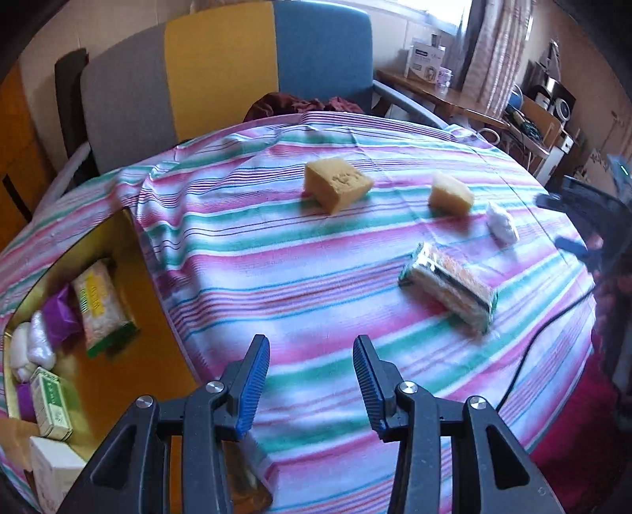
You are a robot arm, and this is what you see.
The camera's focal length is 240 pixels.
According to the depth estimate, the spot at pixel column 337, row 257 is 23.3 centimeters from the camera.
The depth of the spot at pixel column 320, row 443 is 14.0 centimeters.
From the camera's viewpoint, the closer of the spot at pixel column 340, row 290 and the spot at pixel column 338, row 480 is the spot at pixel column 338, row 480.
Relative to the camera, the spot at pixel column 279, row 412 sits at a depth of 14.9 centimeters.
